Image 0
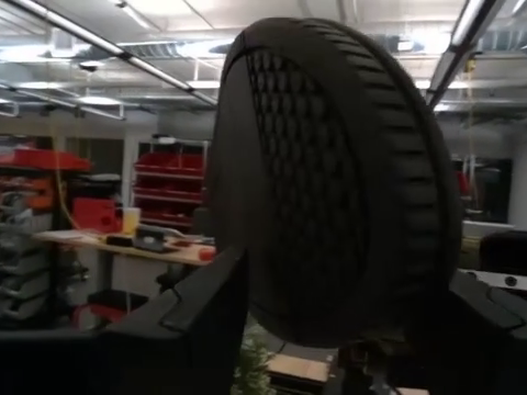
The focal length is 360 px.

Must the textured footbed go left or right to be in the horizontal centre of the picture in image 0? left
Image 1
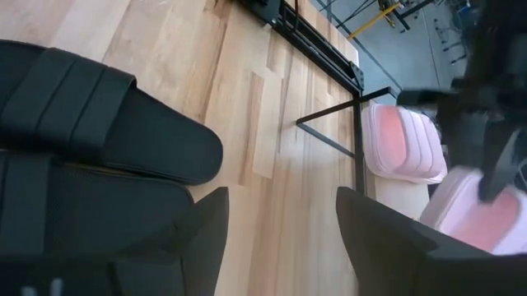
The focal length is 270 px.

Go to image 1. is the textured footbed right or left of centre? left
